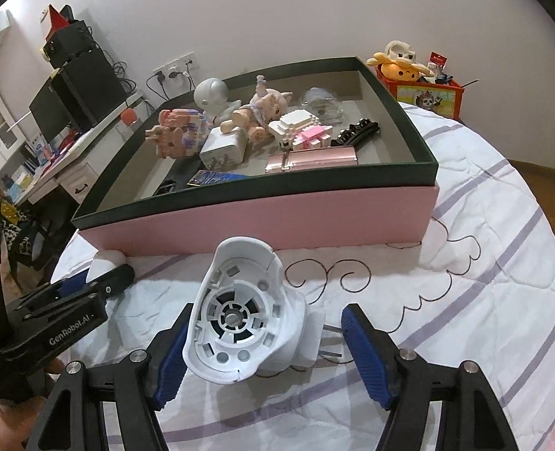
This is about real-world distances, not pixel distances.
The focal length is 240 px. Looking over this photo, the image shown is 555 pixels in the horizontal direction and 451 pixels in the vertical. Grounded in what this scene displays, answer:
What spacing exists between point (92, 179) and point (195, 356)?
3.505 ft

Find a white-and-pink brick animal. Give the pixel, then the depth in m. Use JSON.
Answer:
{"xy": [303, 132], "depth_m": 0.195}

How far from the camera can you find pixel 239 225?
140 mm

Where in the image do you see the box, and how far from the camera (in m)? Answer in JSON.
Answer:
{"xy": [260, 220], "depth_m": 0.134}

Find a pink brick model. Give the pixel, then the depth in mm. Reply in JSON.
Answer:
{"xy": [176, 132], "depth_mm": 204}

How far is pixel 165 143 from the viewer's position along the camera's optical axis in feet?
0.678

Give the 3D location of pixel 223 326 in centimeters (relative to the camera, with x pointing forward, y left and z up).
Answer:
(8.9, 2.2, -4.0)

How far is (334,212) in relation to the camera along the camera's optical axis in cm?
12.2

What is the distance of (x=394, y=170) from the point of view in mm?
100

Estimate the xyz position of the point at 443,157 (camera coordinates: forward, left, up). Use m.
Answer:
(0.170, -0.146, 0.064)

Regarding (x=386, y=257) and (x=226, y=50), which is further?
(x=226, y=50)

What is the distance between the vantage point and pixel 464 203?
5.44 inches

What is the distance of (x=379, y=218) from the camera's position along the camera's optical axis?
12.1 cm

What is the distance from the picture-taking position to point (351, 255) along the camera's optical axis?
141 millimetres

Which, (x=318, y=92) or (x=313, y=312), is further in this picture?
(x=318, y=92)

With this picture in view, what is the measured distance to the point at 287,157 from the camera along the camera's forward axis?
0.451 feet

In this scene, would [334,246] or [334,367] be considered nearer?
[334,367]

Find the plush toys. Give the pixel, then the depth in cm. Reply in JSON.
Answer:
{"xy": [405, 62], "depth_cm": 58.3}

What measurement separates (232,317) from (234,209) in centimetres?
6.0

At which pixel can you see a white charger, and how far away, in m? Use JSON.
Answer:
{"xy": [223, 148], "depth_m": 0.212}

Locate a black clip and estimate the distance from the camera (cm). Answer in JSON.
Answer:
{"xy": [358, 130], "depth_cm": 19.6}

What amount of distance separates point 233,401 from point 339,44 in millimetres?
1128

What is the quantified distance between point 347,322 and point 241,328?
49 millimetres
